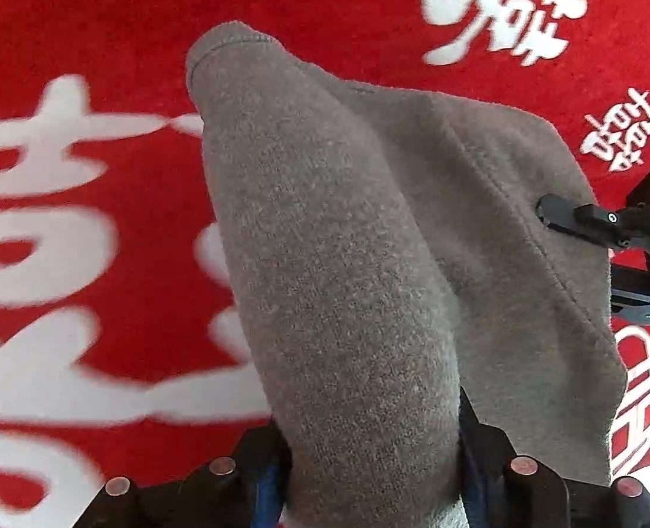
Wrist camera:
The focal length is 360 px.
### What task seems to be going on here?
Folding or handling a piece of fabric

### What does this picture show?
A piece of grey fabric, possibly a garment, is held by black grippers above a red cloth with white Korean lettering.

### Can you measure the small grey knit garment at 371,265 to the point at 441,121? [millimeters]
Roughly 105 mm.

